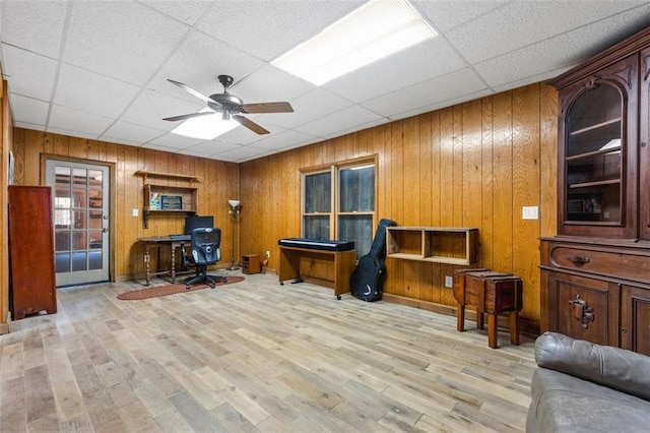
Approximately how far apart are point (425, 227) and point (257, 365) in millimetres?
2424

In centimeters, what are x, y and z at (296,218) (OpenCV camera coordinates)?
(-54, 3, 553)

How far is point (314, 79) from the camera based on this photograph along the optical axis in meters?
2.86

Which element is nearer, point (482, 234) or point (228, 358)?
point (228, 358)

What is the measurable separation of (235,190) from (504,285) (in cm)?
581

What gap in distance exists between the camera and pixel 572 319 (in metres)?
2.21

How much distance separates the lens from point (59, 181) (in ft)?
15.8

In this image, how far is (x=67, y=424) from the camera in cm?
161

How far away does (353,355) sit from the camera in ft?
8.01

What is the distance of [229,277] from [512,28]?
5.34 metres

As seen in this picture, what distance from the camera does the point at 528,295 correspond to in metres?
2.96

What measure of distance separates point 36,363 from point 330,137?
4269mm

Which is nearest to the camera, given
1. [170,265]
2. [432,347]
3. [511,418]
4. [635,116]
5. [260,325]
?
[511,418]

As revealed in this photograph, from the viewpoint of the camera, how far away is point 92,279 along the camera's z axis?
16.7ft

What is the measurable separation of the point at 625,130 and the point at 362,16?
1960mm

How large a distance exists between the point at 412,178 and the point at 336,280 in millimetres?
1735

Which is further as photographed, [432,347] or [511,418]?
[432,347]

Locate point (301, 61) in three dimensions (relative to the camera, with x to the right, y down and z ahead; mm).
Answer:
(-206, -1337, 2543)

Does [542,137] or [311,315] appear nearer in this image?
[542,137]

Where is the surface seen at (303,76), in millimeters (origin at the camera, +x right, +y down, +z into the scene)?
(-207, -1323, 2791)

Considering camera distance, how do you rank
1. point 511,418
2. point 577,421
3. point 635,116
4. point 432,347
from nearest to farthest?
point 577,421 < point 511,418 < point 635,116 < point 432,347

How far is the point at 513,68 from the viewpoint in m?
2.63

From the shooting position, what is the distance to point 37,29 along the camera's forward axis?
2.08m
